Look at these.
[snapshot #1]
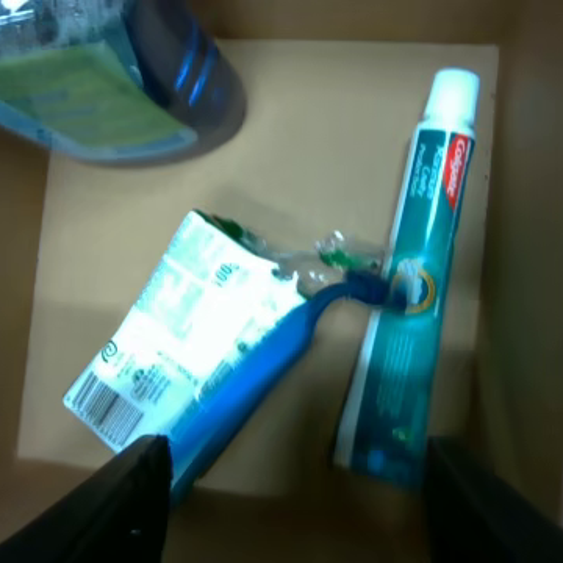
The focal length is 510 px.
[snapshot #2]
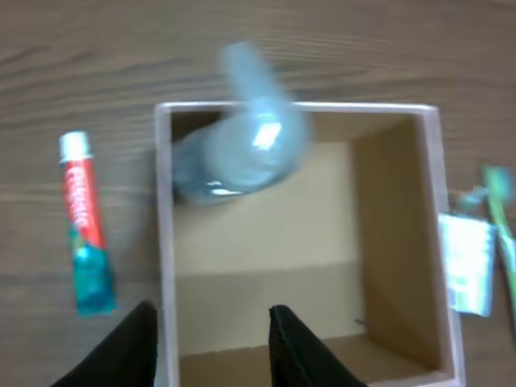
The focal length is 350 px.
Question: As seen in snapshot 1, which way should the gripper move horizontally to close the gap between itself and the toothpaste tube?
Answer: right

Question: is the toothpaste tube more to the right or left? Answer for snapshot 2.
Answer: left

